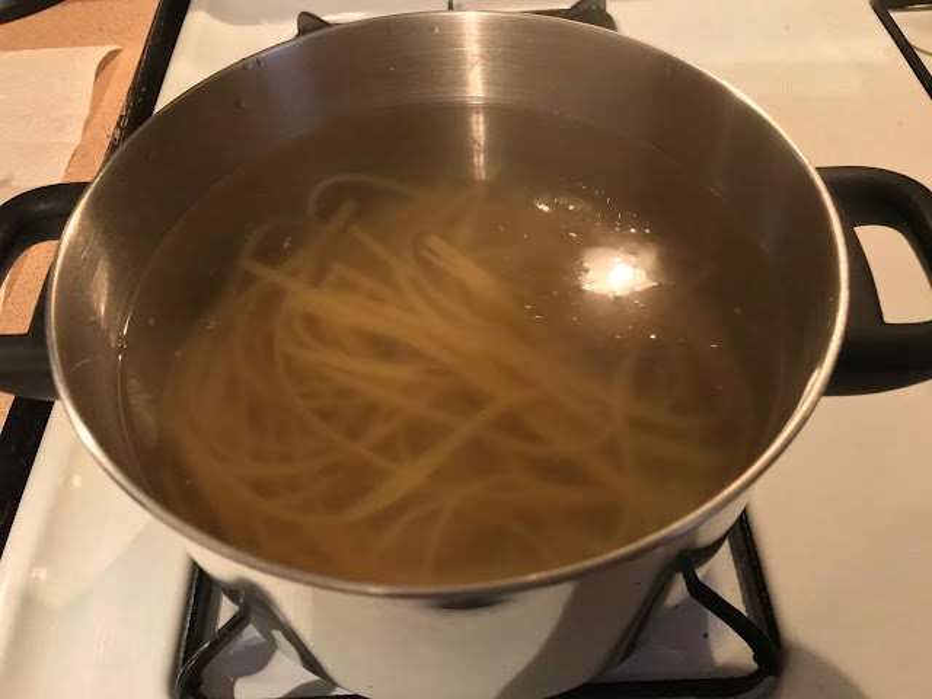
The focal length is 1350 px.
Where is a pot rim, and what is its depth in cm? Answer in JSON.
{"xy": [513, 581], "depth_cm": 39.7}
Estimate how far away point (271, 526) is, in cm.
50.8
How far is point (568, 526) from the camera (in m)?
0.504
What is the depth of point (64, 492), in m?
0.567
